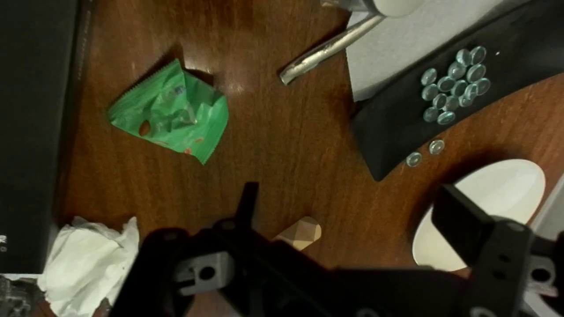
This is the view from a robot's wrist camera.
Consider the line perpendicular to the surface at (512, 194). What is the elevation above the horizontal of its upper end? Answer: 76 deg
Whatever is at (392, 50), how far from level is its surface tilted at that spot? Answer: 2 deg
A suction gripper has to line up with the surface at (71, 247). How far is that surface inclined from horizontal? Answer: 15 deg
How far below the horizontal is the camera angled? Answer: 54 deg
